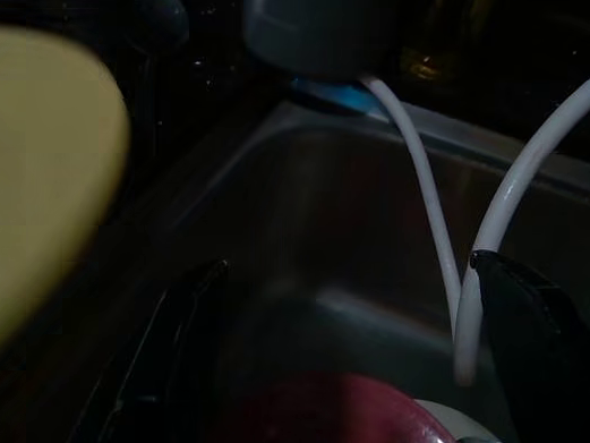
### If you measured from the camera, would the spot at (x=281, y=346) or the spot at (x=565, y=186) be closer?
spot at (x=565, y=186)

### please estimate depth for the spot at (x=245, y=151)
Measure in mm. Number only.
296

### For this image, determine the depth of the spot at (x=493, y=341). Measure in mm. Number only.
99

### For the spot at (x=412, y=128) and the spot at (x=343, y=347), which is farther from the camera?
spot at (x=343, y=347)

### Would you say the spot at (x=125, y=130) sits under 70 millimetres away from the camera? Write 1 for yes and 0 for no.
0

